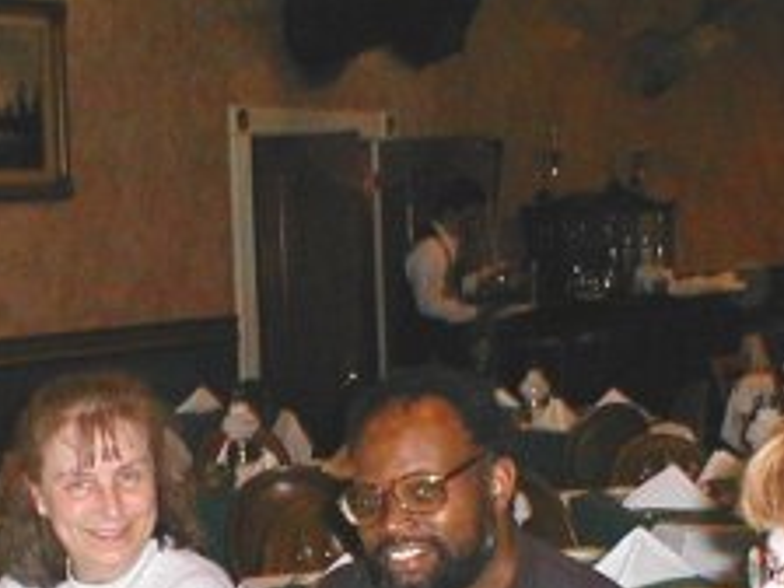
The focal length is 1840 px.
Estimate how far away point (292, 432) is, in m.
8.078
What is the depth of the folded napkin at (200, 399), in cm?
868.0
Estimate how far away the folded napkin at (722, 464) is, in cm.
601.8
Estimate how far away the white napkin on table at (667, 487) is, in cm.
532.6
